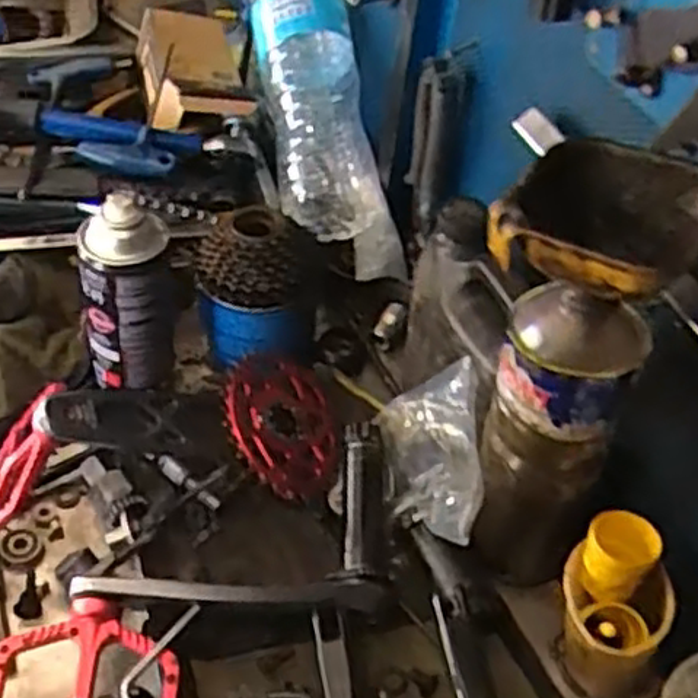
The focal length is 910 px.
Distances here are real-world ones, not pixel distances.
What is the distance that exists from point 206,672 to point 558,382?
0.29 meters

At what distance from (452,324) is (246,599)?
0.744ft

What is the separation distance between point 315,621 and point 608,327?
0.25 meters

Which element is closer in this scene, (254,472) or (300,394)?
(254,472)

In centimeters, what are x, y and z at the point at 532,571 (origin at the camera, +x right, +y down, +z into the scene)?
(12.7, 15.6, 64.2)

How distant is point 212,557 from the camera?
636 mm

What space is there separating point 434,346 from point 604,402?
0.578ft

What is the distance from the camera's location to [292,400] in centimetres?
72.3

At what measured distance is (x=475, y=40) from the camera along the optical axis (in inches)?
27.16

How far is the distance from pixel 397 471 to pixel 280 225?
0.21m

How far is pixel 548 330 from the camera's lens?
51.5 centimetres

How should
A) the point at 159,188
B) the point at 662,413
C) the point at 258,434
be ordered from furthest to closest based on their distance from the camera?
1. the point at 159,188
2. the point at 258,434
3. the point at 662,413

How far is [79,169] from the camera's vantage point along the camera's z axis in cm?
78.8

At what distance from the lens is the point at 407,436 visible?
26.19 inches

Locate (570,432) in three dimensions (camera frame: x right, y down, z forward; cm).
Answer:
(12.1, 4.6, 51.1)

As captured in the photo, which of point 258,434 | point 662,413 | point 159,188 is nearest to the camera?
point 662,413

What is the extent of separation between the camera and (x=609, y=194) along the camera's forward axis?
18.97 inches

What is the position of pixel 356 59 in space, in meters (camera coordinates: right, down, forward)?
(0.006, -0.274, 0.871)

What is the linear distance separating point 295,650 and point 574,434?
237 millimetres

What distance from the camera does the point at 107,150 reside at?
797 millimetres

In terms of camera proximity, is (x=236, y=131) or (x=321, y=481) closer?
(x=321, y=481)

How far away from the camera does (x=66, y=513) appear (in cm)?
66.3

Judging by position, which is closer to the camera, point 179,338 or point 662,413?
point 662,413
